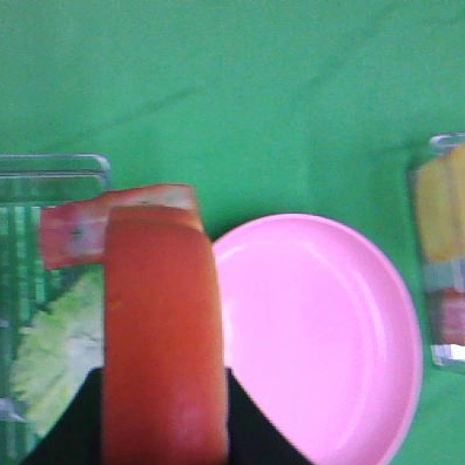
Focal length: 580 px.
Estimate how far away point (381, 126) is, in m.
0.51
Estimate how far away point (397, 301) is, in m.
0.45
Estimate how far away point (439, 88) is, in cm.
53.8
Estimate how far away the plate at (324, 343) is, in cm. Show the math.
Real size: about 20.0 cm
Edges: (241, 226), (403, 438)
Apparent size = sqrt((403 - 241)^2 + (438 - 226)^2) = 267 px
Distance = focal length * real size / apparent size = 580 * 20.0 / 267 = 43.4 cm
